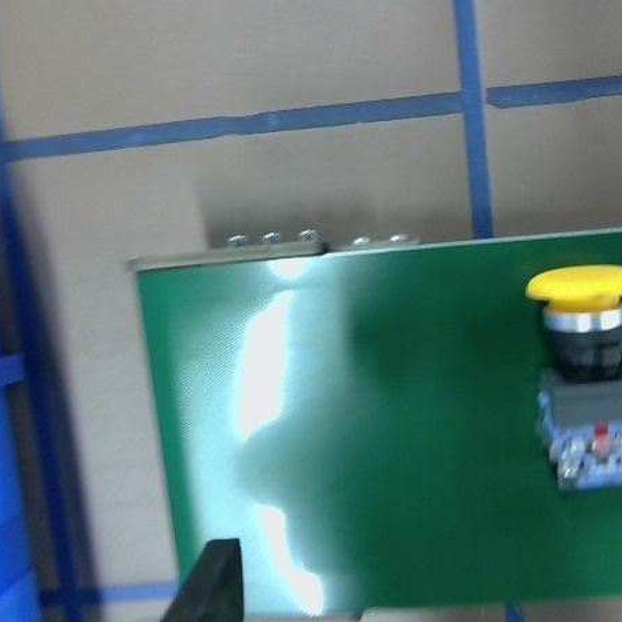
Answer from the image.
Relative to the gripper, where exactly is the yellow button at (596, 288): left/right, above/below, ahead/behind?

Right by 6.4 cm, up by 6.1 cm and forward by 9.0 cm.

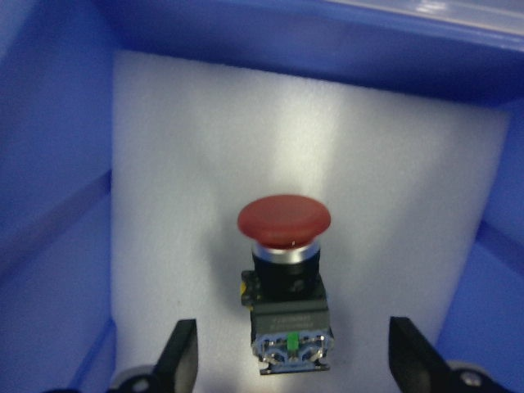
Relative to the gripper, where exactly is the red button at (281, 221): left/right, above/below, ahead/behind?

Left by 0.4 cm, up by 4.7 cm and forward by 0.3 cm.

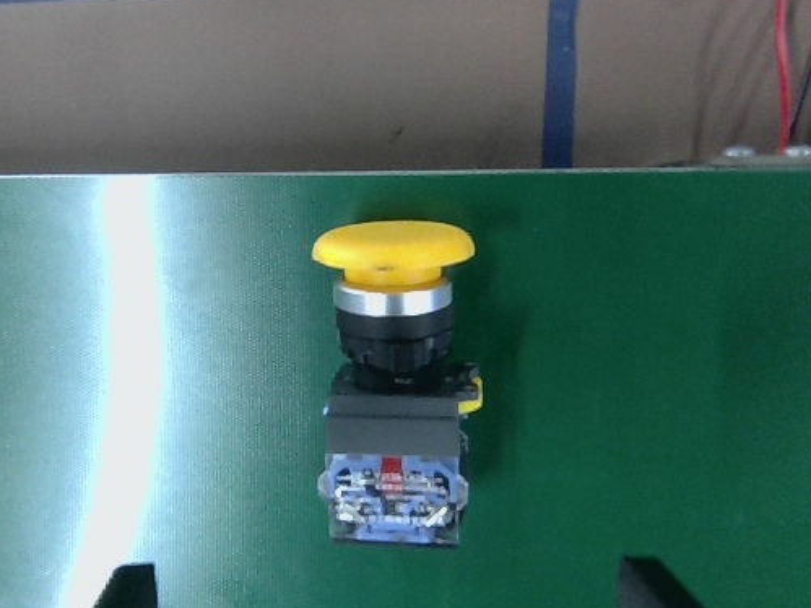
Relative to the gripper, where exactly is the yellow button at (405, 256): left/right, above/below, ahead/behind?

Right by 0.7 cm, up by 6.7 cm and forward by 2.8 cm.

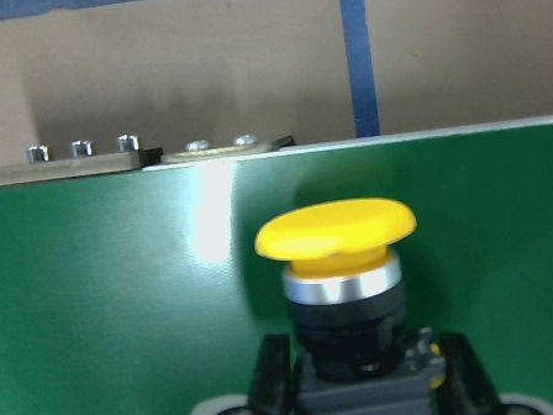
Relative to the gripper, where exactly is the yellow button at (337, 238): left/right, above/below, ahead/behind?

Left by 1.0 cm, up by 4.1 cm and back by 1.9 cm.

